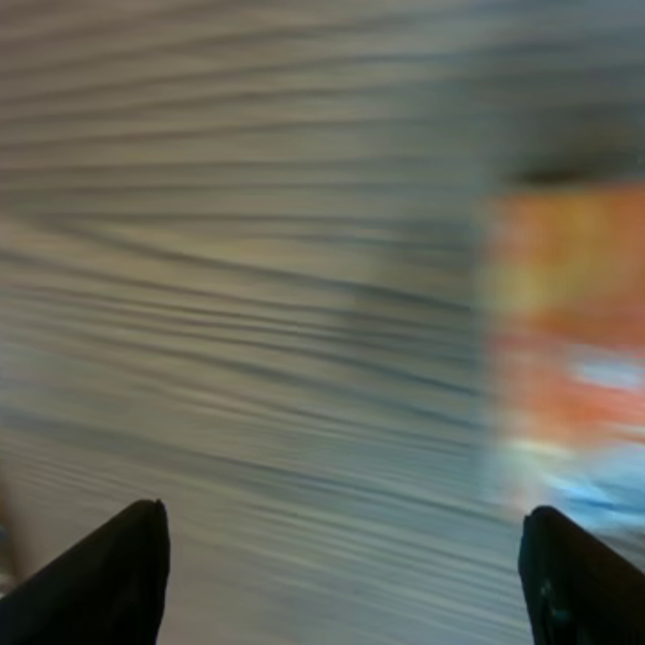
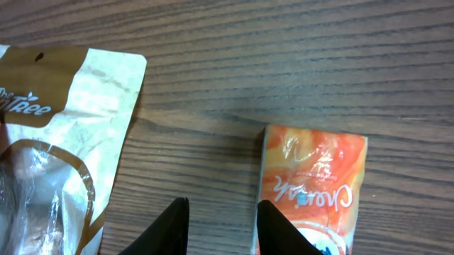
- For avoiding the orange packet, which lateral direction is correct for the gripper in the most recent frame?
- left
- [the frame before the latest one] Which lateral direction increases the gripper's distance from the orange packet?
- left
